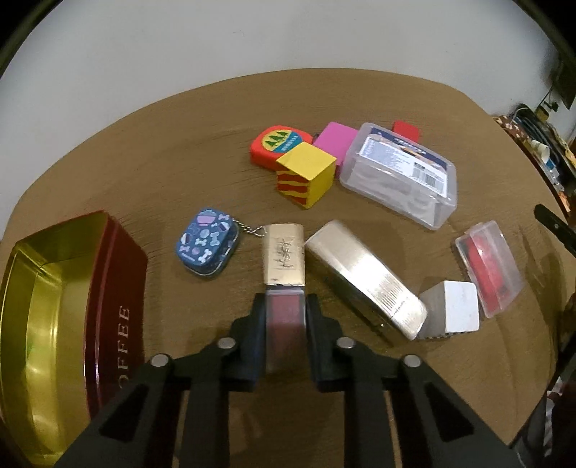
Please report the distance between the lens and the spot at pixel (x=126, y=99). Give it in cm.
About 23.8 cm.
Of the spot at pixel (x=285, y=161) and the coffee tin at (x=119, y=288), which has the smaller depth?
Pretty sure it's the coffee tin at (x=119, y=288).
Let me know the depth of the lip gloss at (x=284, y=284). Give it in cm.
I'd estimate 11.1 cm.
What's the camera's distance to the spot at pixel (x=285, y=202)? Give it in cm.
That's 16.3 cm.
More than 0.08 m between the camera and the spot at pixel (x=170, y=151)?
Yes.
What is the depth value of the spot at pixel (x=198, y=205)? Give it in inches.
The spot at pixel (x=198, y=205) sits about 6.4 in away.
